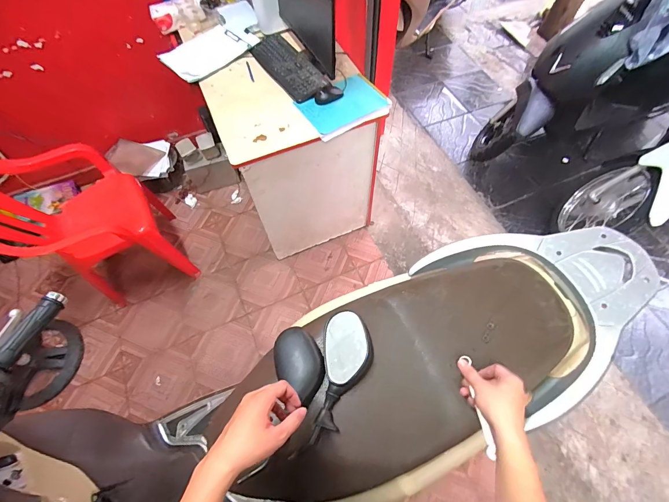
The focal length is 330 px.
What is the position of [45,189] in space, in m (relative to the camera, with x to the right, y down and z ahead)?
(-1.483, -0.316, 1.704)

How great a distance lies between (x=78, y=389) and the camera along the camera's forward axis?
140.9 centimetres

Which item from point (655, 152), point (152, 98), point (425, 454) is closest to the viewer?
point (425, 454)

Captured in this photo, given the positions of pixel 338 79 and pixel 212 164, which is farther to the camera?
pixel 212 164

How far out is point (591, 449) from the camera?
1287 millimetres

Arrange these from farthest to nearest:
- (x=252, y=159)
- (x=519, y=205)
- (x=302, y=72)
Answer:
(x=519, y=205) → (x=302, y=72) → (x=252, y=159)

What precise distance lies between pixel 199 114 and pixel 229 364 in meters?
1.306

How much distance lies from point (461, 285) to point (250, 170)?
809mm

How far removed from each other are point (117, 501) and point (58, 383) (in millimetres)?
1002

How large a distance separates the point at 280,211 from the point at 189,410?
0.771 metres

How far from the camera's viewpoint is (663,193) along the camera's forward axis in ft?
4.477

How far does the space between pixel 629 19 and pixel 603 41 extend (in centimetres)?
11.1

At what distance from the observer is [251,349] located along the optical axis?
1471 millimetres

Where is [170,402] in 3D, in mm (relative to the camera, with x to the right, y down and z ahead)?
(-690, 637, 1398)

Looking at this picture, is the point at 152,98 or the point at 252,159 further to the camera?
the point at 152,98

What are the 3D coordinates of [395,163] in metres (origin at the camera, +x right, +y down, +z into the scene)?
(0.359, -0.512, 1.953)

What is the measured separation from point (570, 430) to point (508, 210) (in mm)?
1116

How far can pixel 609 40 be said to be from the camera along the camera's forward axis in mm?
1495

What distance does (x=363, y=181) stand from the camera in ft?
4.678

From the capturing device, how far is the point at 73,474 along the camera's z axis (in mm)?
640

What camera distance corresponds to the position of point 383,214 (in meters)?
1.760

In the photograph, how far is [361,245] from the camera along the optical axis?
1.712 meters

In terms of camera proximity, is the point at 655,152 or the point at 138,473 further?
the point at 655,152
